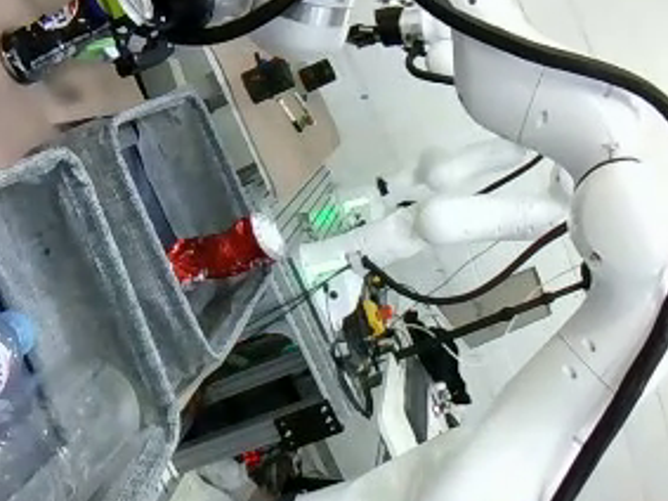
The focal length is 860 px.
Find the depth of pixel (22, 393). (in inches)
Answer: About 21.2 inches
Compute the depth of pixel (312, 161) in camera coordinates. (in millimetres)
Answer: About 2376 millimetres
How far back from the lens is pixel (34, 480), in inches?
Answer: About 20.2 inches
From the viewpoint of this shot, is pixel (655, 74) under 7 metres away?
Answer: Yes
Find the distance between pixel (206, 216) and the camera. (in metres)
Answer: About 0.936 metres
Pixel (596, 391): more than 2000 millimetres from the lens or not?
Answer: No
